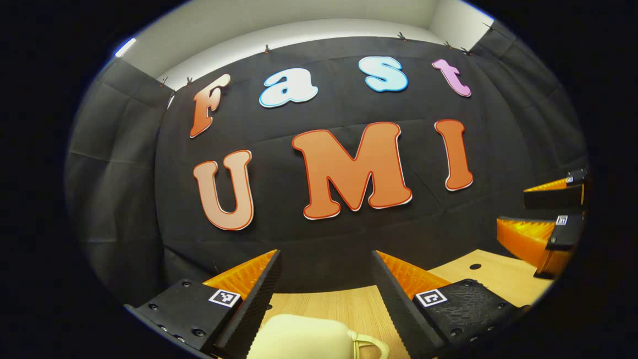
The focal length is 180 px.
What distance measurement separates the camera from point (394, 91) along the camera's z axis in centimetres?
56.7

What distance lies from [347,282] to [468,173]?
0.698m

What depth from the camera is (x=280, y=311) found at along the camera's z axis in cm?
49.6

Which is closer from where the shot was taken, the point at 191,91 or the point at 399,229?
the point at 399,229

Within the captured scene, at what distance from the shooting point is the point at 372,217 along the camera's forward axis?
1.881ft

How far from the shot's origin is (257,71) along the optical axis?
637 millimetres

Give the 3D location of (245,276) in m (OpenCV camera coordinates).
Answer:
(-0.051, 0.073, 0.094)

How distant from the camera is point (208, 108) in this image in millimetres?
663

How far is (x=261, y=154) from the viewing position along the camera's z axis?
23.32 inches

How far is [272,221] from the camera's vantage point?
1.925 feet

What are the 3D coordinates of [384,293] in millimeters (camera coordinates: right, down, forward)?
(45, 90, 91)

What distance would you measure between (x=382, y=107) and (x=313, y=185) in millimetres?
409

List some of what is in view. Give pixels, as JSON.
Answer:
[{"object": "pale-yellow handled suitcase", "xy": [304, 343]}]

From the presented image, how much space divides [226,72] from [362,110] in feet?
2.462

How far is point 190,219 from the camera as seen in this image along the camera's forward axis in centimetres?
61.9

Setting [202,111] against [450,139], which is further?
[202,111]

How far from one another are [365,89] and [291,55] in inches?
16.32
